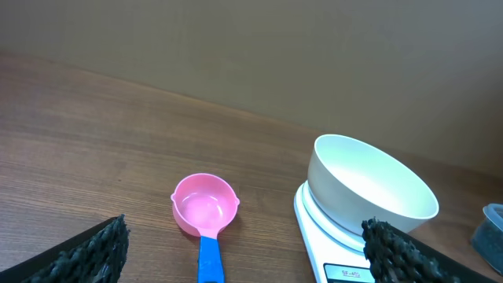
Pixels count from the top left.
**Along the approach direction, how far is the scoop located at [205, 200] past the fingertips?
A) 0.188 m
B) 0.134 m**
A

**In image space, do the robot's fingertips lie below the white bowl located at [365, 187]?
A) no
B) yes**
B

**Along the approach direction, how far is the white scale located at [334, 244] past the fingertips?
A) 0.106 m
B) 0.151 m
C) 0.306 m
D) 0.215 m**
B

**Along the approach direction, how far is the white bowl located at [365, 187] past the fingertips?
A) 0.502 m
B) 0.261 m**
B

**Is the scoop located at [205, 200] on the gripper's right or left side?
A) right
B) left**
B

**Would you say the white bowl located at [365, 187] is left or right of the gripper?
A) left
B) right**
B

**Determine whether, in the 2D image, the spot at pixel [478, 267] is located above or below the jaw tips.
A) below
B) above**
A

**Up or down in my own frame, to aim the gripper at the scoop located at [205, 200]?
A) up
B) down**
B

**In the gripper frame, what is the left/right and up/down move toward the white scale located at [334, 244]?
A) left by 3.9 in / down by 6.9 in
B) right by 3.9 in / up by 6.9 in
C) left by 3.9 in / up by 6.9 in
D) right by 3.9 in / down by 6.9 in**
D

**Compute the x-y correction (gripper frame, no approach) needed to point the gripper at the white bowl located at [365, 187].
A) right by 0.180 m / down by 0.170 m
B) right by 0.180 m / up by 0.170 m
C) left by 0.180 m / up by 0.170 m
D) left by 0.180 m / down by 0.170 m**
A

